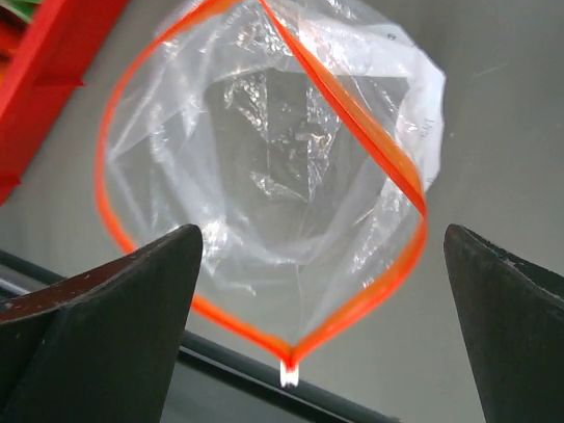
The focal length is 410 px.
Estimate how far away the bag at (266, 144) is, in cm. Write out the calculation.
True size ≈ 28.3 cm
Edges: (149, 46), (412, 265)
Apparent size = √((412 - 149)² + (265 - 46)²) = 342 px
Distance from the camera = focal length · true size / apparent size = 410 · 28.3 / 342 = 33.9 cm
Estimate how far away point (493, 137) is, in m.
0.28
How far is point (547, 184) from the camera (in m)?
0.28
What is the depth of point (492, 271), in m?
0.11
